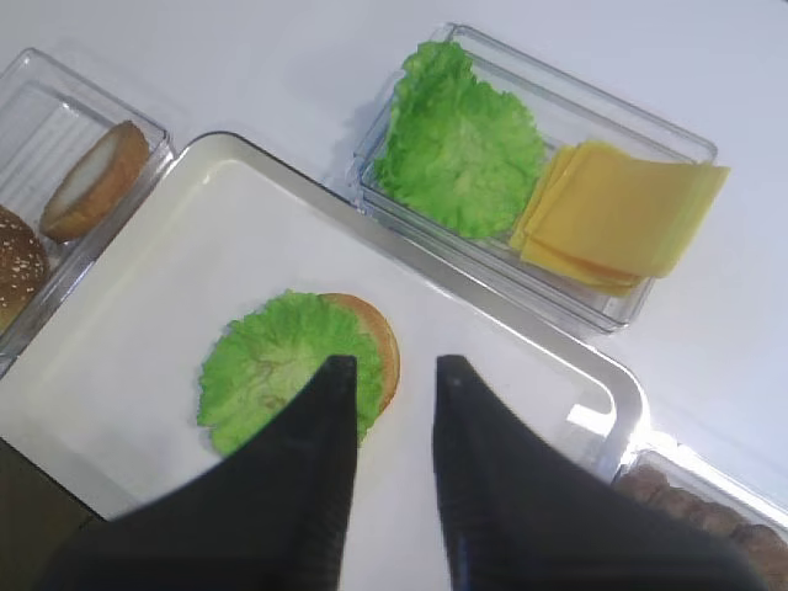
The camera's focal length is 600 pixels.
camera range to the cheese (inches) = 15.0
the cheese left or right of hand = right
